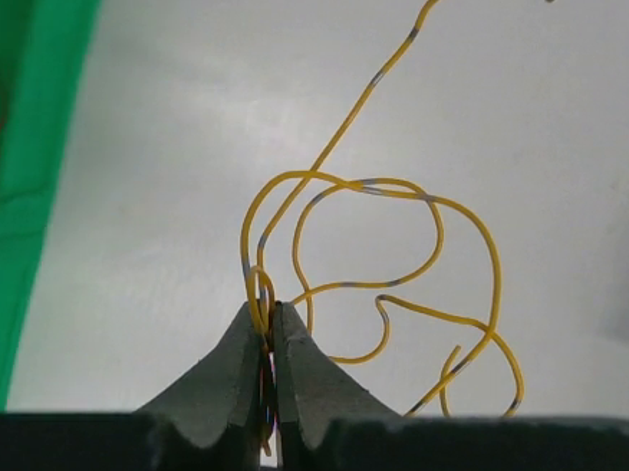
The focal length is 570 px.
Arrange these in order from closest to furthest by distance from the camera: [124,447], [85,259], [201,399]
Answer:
[124,447], [201,399], [85,259]

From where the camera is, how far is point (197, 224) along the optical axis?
284mm

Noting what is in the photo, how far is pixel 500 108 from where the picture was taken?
1.039 feet

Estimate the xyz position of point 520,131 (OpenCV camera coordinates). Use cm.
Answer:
(11.5, -5.8, 32.5)

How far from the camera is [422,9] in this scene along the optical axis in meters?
0.286

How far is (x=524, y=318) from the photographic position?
0.371 m

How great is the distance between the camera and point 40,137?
0.215 metres

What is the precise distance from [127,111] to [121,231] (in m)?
0.059

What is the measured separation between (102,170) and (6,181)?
5.7 centimetres

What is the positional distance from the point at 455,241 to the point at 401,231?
0.121 feet

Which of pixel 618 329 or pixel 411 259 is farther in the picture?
pixel 618 329

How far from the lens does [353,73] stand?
0.935 feet

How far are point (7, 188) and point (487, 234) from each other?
257 mm

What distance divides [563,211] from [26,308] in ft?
0.998

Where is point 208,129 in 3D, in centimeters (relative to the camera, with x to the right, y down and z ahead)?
(-5.1, -5.1, 27.1)

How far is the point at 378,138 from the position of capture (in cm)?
30.0

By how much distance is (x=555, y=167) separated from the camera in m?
0.340

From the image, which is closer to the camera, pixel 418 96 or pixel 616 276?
pixel 418 96

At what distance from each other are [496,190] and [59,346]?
255 mm

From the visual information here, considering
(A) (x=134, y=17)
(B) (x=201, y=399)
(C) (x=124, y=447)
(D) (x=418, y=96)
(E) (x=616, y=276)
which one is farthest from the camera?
(E) (x=616, y=276)

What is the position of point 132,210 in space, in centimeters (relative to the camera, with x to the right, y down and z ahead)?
(-8.9, -1.2, 27.1)

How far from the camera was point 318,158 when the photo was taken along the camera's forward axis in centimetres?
29.3

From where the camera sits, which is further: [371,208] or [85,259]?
[371,208]
